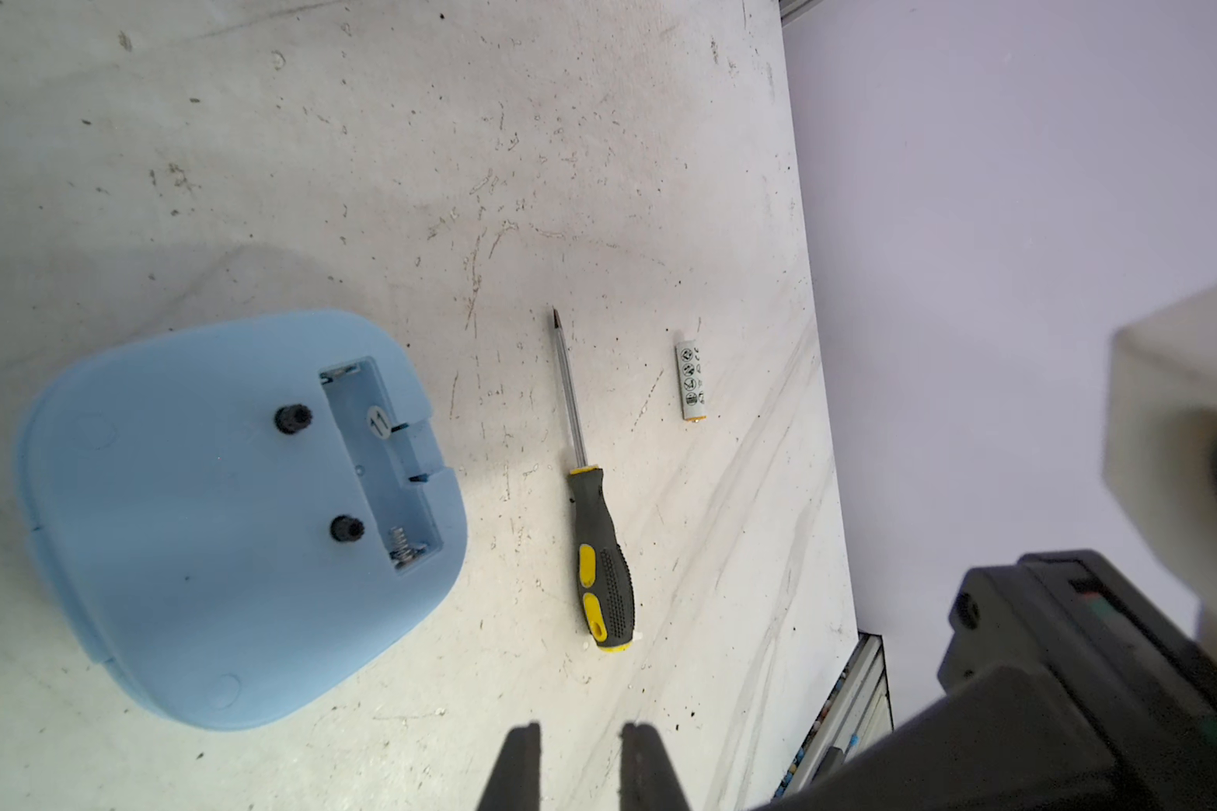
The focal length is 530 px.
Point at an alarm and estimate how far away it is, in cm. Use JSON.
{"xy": [234, 517], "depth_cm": 12.1}
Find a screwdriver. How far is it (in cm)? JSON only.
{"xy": [601, 565], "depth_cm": 24.8}
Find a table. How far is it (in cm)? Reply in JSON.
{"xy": [259, 161], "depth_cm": 16.5}
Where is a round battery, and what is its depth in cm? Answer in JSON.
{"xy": [692, 381], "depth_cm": 34.0}
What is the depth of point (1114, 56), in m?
0.453
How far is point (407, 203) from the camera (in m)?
0.204
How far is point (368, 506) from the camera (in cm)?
14.4
